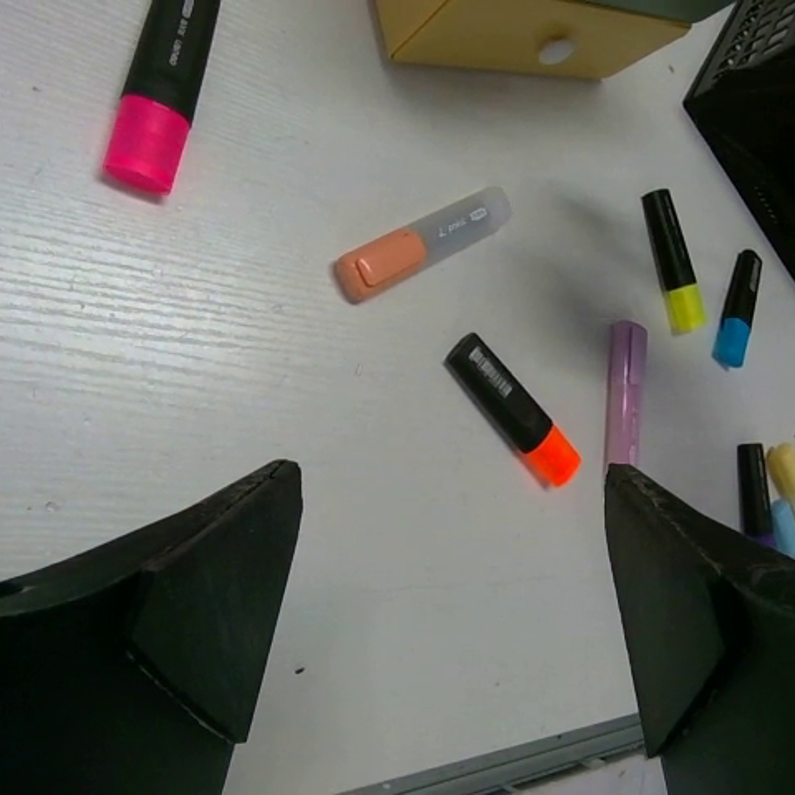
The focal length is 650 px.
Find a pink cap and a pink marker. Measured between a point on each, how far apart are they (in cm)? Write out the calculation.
Pink cap: at (148, 139), depth ≈ 26.1 cm
Pink marker: at (626, 335), depth ≈ 43.6 cm
Offset across the image ≈ 24.2 cm
Depth offset = 43.6 − 26.1 = 17.5 cm
Straight-line distance = √(offset across the image² + depth offset²) = √(24.2² + 17.5²) = 29.9 cm
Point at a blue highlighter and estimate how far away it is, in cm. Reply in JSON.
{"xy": [734, 335], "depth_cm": 51.3}
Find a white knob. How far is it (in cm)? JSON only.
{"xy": [557, 50], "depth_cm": 36.9}
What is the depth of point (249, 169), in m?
0.301
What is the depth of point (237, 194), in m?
0.297
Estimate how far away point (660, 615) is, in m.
0.102
